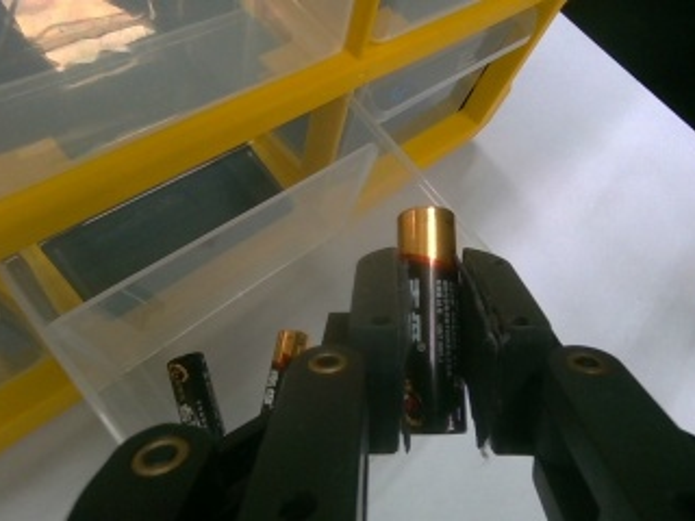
(1) which one is more distant the black copper-capped battery located at (x=428, y=313) or the spot at pixel (x=207, y=320)
Solution: The spot at pixel (x=207, y=320)
(2) Out of the spot at pixel (x=398, y=296) and the spot at pixel (x=693, y=415), which one is the farther away?
Solution: The spot at pixel (x=693, y=415)
(3) Is the separation between the spot at pixel (x=455, y=465) and the camera under 20 inches? Answer yes or no.
Solution: Yes
